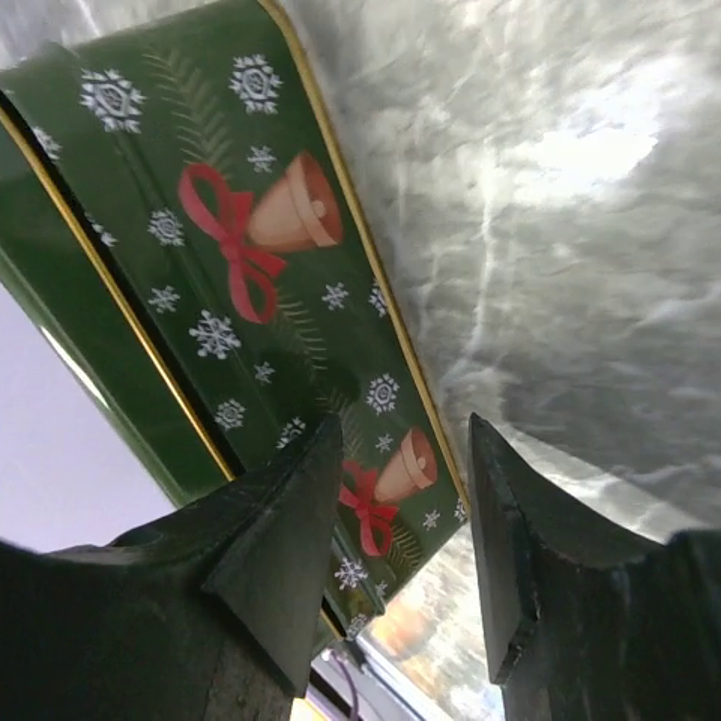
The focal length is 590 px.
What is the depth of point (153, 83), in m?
0.110
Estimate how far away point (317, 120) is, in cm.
12.8
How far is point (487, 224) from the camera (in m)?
0.115
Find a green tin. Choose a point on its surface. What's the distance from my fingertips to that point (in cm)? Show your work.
Where the fingertips would meet: at (401, 430), depth ≈ 14.9 cm
Green tin: at (152, 187), depth ≈ 11.3 cm
Ahead = object depth - fingertip depth = 11.3 - 14.9 = -3.6 cm
Right of the fingertips ≈ -4.7 cm
Down from the fingertips ≈ -5.1 cm
Total distance = sqrt(ahead^2 + right^2 + down^2) = sqrt((-3.6)^2 + (-4.7)^2 + (-5.1)^2) = 7.8 cm
